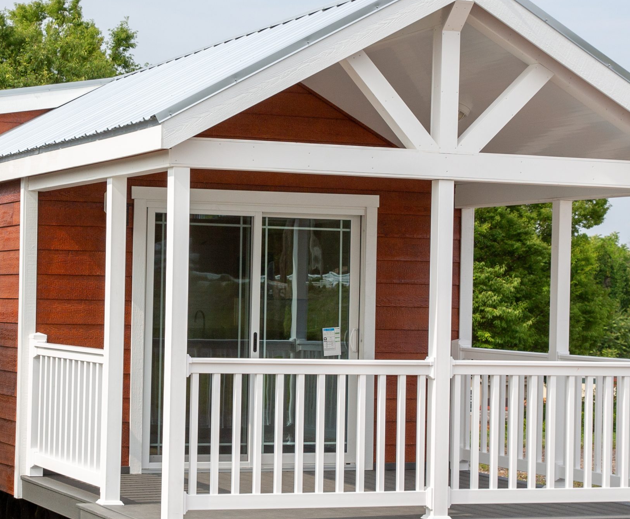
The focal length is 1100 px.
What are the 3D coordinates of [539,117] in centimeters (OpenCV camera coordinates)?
(157, -99, 782)

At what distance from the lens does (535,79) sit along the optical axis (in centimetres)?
669

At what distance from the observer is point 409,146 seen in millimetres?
6550

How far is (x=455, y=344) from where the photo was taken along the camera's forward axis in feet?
31.4

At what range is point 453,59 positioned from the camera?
21.5 feet

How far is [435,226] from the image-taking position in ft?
21.5

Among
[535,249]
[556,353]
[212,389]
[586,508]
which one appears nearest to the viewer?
[212,389]

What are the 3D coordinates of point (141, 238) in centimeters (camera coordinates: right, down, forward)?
(-130, -16, 825)

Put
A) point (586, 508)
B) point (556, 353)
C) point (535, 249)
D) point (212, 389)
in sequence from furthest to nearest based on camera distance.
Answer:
point (535, 249), point (556, 353), point (586, 508), point (212, 389)

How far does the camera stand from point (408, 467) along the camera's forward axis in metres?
8.81

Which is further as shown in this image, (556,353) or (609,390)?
(556,353)

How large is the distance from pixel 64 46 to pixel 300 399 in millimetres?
22902

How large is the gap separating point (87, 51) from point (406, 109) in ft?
74.1

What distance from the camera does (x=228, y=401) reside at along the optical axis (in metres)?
8.36

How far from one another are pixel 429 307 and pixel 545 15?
7.34ft

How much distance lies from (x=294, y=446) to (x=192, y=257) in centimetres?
162

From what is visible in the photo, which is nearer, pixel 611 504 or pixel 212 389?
pixel 212 389

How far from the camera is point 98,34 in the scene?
29.5m

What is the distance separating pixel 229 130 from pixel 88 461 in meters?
2.85

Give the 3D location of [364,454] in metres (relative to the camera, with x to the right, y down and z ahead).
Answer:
(0.35, 1.37, 7.68)

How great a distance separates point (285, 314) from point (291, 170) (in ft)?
7.71

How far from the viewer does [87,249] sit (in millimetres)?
8332
